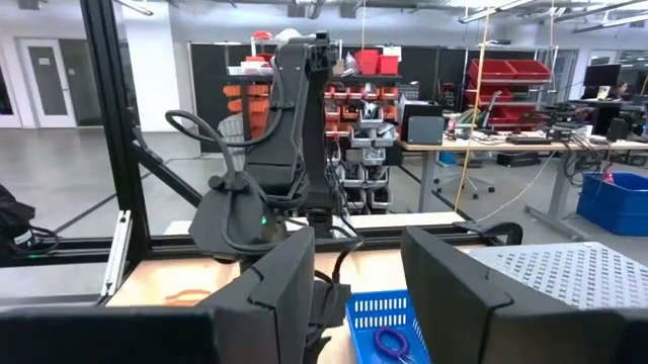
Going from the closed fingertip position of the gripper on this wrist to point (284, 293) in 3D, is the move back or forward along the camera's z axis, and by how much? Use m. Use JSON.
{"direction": "back", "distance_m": 0.046}

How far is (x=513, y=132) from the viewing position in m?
2.614

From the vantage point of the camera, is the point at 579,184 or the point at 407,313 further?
the point at 579,184

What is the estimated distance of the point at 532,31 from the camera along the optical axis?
4.659m

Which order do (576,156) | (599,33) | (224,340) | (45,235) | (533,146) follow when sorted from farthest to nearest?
(599,33) → (576,156) → (533,146) → (45,235) → (224,340)

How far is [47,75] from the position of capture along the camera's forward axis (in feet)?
14.008

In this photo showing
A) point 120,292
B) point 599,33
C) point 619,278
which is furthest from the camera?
point 599,33

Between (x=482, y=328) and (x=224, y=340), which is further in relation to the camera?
(x=482, y=328)

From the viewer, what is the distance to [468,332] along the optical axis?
0.066 m

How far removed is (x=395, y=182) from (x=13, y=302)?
3.183 m

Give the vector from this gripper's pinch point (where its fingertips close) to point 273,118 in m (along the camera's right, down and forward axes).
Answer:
(-0.074, -0.098, 0.293)

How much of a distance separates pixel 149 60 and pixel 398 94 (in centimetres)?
392.0

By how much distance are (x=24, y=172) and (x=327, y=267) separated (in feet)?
15.238

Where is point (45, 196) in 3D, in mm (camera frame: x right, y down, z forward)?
(-2705, 128, 3119)

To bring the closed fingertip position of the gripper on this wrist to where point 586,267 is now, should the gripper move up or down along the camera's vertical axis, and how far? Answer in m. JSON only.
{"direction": "down", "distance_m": 0.080}

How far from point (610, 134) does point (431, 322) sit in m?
3.203

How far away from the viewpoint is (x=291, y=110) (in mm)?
400

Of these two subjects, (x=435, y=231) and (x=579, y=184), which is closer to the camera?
(x=435, y=231)

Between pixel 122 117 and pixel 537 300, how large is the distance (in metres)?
0.653

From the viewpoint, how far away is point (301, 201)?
1.168 feet

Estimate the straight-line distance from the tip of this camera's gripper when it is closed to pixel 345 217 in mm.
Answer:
620

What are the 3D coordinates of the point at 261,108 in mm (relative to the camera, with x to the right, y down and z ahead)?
(-481, -565, 2467)

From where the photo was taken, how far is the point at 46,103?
4377mm

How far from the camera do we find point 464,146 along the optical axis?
2.243 metres

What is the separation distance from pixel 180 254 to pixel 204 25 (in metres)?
4.723

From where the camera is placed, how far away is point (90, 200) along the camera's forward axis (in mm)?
3057

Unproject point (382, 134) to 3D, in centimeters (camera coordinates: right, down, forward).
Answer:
(39.1, -33.4, 225.3)
